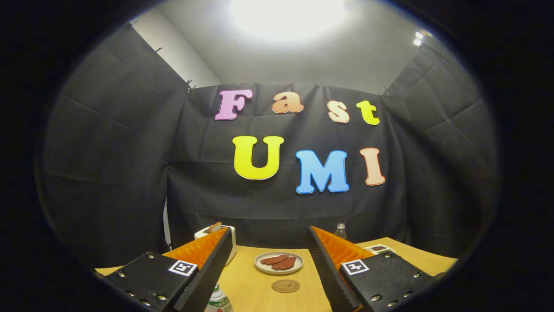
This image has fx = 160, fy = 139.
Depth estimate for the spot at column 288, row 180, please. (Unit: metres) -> about 0.881 meters
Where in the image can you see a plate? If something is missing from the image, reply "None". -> column 279, row 263
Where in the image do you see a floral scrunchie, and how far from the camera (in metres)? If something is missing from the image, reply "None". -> None
